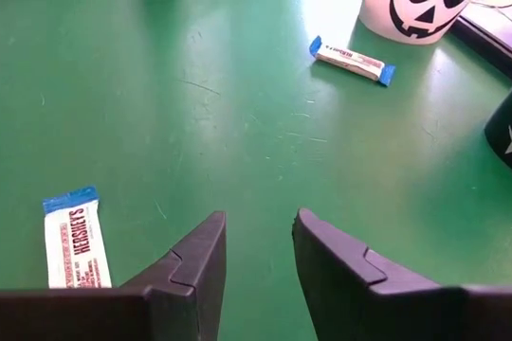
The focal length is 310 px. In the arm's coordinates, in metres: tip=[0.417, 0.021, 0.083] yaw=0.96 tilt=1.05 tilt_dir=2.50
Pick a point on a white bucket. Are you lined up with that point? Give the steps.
White bucket: pixel (412, 22)
Spot straight below the gripper: (242, 300)
Gap right in the picture ~ 0.201 m
Gap up in the picture ~ 0.309 m
Picture right, in the arm's axes = (cos(yaw), sin(yaw)) = (cos(0.96), sin(0.96)) = (0.574, 0.819)
Picture up, in the arm's axes = (-sin(yaw), cos(yaw)) = (-0.819, 0.574)
Move = gap right * picture right + gap up * picture up = 0.201 * (0.574, 0.819) + 0.309 * (-0.819, 0.574) = (-0.138, 0.342) m
Target = tip + move = (0.417, 0.021) + (-0.138, 0.342) = (0.279, 0.363) m
Length of the move = sqrt((-0.138)**2 + 0.342**2) = 0.369 m
Lined up (within 0.02 m)? 0.369 >= 0.02, so no
